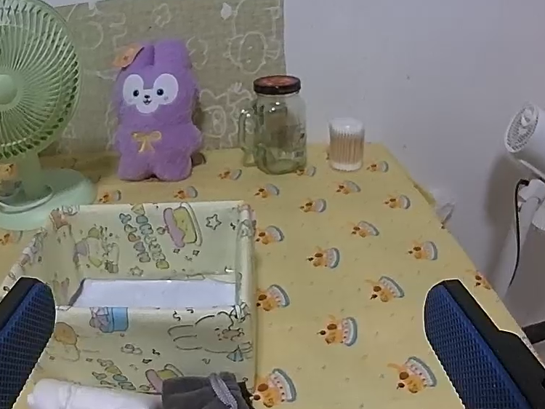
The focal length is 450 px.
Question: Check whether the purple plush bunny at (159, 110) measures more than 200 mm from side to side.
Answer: No

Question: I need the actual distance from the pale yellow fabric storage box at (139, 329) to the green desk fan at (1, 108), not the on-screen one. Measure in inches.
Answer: Approximately 12.9 in

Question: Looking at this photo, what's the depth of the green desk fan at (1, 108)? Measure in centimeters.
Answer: Approximately 47.1 cm

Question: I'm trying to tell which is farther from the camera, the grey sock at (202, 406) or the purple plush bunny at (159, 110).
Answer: The purple plush bunny

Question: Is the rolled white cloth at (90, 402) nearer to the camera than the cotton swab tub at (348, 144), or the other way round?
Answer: The rolled white cloth

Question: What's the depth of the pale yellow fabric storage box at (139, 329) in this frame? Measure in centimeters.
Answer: Approximately 28.9 cm

